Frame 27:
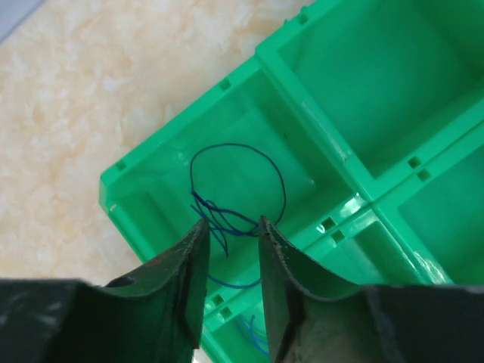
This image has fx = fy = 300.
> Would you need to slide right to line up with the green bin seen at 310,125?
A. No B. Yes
B.
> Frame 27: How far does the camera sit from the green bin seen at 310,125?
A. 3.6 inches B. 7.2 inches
B.
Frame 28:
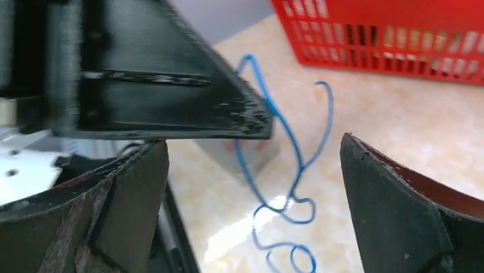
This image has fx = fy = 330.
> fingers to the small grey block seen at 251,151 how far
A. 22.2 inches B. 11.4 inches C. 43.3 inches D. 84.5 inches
B.
